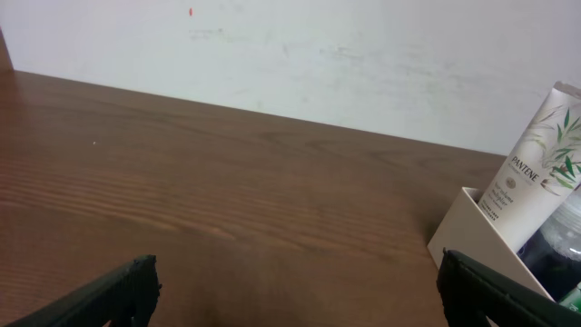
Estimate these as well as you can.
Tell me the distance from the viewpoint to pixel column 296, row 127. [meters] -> It's roughly 0.579 meters from the lens.
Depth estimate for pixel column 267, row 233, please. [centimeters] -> Approximately 33.1 centimeters.
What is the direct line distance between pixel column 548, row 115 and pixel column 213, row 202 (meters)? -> 0.341 meters
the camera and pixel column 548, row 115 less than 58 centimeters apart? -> yes
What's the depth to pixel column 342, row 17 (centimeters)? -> It's 50.9 centimeters away.
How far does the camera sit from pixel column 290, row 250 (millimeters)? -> It's 317 millimeters away.
